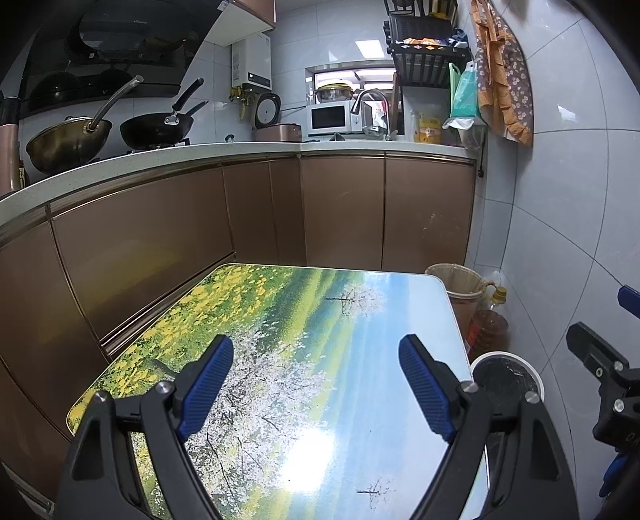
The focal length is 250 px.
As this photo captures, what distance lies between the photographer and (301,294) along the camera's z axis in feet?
1.68

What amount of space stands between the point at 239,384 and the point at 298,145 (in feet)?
3.88

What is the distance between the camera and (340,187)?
1.22 metres

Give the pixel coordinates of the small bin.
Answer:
(532, 380)

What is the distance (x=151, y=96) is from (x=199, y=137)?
1.458 ft

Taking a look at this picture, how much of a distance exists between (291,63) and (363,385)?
2.13m

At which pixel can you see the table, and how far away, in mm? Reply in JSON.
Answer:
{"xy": [280, 304], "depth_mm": 481}

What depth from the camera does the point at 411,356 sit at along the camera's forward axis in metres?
0.10

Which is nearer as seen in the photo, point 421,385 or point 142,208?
point 421,385

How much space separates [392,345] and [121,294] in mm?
597

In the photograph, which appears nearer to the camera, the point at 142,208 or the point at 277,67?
the point at 142,208

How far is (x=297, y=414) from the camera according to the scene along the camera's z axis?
0.854 feet

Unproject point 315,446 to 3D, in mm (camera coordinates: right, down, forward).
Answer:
(-2, 195, 219)

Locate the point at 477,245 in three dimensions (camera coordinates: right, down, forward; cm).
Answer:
(72.6, -10.9, 94.0)

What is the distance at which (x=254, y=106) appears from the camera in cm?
143.5

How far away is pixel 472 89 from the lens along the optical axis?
0.62 metres

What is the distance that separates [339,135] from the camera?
4.418ft

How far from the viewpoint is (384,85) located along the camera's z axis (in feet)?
4.76
